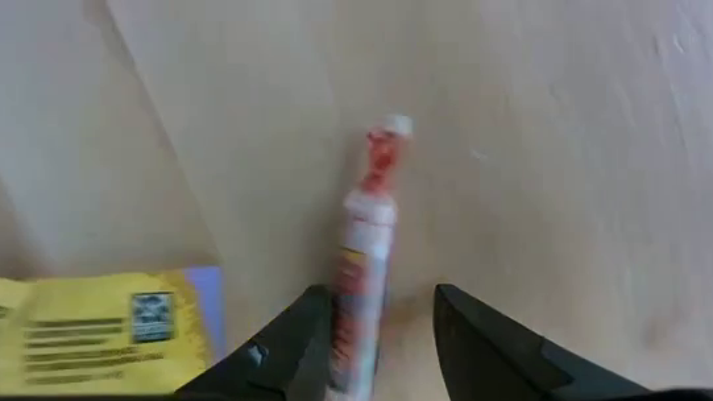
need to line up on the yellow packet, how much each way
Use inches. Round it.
left: 3 inches / down: 0 inches
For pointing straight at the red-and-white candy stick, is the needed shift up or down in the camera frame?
up
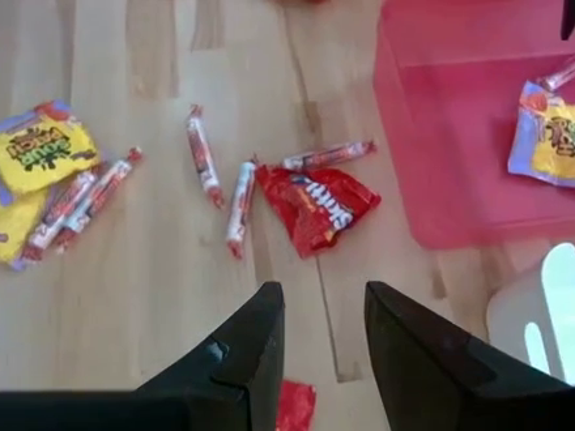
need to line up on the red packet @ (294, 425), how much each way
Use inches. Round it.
left: 0 inches / down: 6 inches
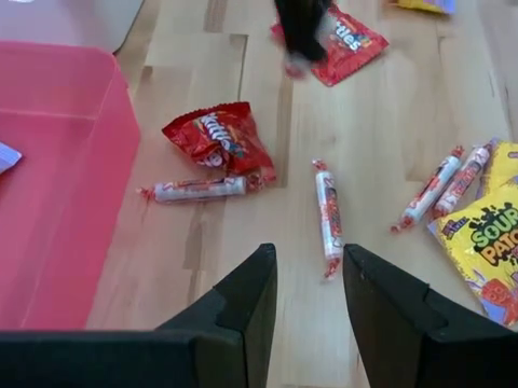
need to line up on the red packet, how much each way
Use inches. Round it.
left: 2 inches / up: 0 inches
